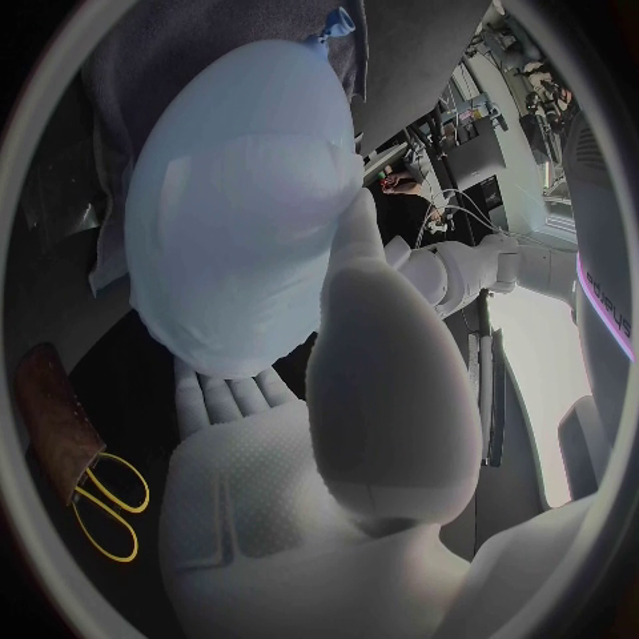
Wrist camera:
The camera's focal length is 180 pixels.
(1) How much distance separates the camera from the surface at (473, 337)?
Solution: 20.5 inches
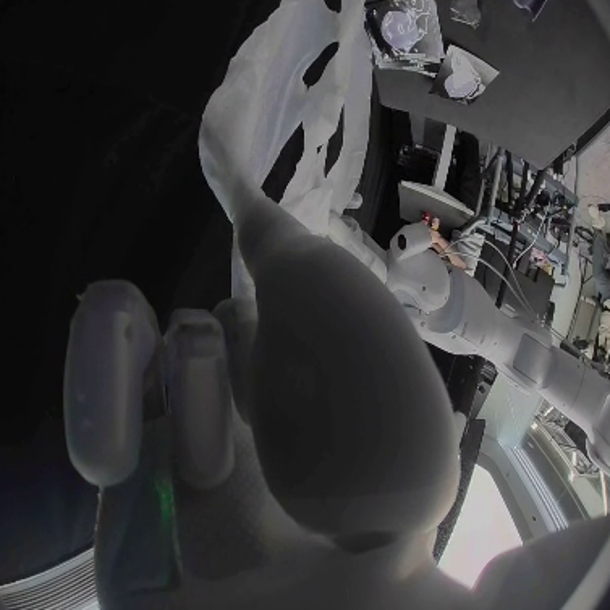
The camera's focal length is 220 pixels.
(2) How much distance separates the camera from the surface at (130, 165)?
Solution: 12.2 inches
